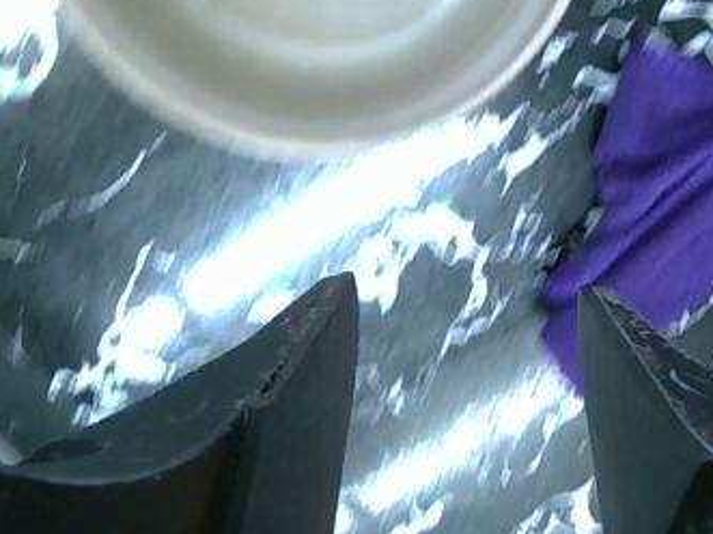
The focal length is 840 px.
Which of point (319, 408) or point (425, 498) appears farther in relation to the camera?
point (425, 498)

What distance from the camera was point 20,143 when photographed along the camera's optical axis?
29.1 centimetres

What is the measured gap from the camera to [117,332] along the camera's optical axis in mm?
316

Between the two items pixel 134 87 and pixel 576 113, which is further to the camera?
pixel 576 113

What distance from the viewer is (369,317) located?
1.034 feet

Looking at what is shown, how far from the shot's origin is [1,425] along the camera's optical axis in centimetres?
33.0

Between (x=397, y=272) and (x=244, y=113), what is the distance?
0.099 metres

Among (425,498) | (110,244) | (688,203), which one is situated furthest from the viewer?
(425,498)

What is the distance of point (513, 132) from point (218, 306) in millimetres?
122

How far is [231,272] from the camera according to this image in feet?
1.010

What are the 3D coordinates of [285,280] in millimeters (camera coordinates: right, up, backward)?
(-24, -4, -309)

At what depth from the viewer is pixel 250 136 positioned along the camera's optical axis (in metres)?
0.226

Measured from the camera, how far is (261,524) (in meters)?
0.087

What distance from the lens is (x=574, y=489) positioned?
347mm

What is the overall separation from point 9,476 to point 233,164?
0.832 ft

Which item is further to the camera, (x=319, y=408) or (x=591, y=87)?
(x=591, y=87)

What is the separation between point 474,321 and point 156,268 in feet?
0.380

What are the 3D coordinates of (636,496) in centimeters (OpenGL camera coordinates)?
(3.3, -2.7, -9.7)

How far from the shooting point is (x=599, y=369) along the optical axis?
125 mm

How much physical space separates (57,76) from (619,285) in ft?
0.659

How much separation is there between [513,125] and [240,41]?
3.78 inches

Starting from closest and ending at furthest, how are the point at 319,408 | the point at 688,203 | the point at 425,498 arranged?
the point at 319,408 → the point at 688,203 → the point at 425,498

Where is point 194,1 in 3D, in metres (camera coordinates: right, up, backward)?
(-0.048, 0.080, -0.254)
